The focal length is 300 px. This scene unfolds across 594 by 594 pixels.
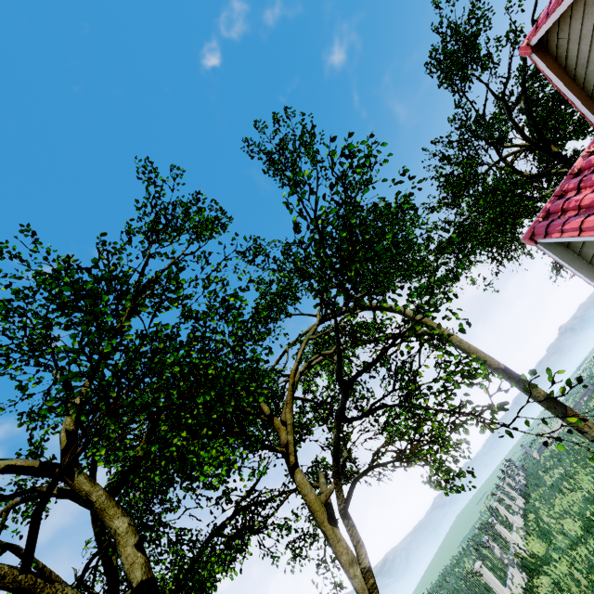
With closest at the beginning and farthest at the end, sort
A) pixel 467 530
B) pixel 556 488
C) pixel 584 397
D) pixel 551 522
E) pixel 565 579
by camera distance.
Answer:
pixel 565 579, pixel 551 522, pixel 556 488, pixel 584 397, pixel 467 530

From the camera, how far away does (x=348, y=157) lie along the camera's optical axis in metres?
5.37

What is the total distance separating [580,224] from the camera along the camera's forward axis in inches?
228

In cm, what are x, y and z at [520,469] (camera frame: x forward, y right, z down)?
(3478, 2614, 2016)

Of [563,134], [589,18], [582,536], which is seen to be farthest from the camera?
[563,134]

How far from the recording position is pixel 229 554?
31.7 feet

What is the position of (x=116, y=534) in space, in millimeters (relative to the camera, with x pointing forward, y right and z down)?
(6707, -4077, 5355)

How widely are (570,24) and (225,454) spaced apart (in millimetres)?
14228

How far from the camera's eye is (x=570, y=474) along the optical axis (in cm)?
1925

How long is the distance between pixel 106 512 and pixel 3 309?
5851 millimetres

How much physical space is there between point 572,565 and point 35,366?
21269 mm

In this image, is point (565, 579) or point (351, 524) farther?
point (565, 579)

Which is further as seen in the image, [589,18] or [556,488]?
[556,488]

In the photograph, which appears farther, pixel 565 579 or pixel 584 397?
pixel 584 397

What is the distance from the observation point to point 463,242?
82.5 feet

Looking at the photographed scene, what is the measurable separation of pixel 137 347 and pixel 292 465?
19.8ft

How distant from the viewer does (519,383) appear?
20266 millimetres

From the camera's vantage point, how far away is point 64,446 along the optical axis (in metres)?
7.77

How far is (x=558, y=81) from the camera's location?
8703 mm

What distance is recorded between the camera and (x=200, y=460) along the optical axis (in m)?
9.24

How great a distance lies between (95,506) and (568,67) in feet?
55.9

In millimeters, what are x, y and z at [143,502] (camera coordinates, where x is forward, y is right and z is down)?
(9734, -5034, 6738)

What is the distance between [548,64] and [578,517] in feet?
65.8
